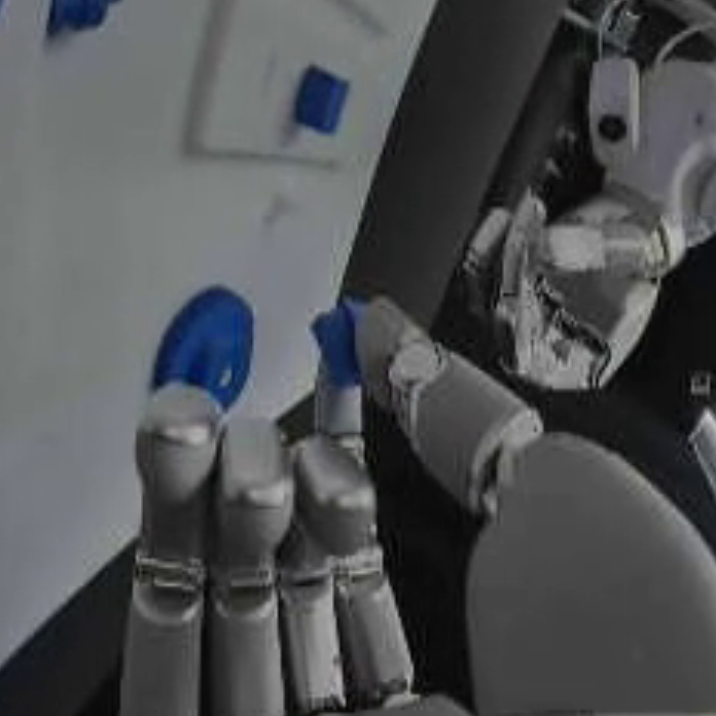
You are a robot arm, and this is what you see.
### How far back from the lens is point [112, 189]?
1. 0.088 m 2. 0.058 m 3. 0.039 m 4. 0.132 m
4

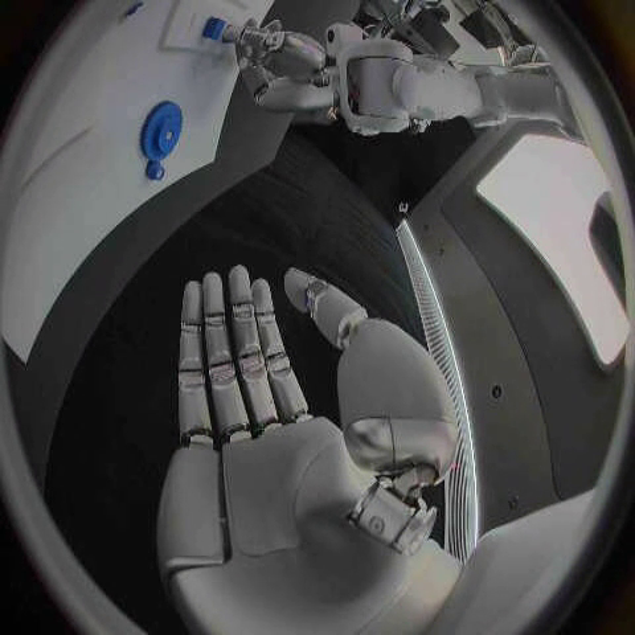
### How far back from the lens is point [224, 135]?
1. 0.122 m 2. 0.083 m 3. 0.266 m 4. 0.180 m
3

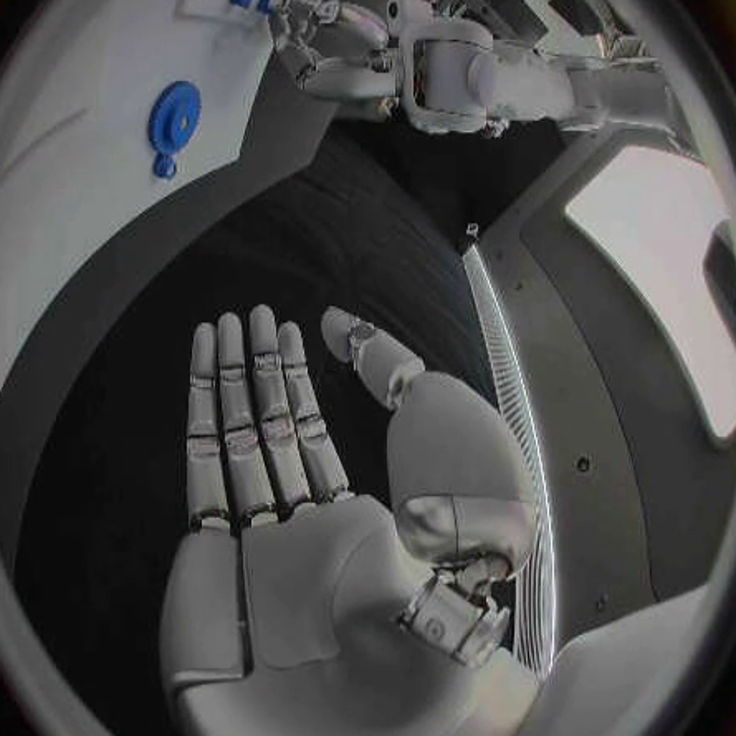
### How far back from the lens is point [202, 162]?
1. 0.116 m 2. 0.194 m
2

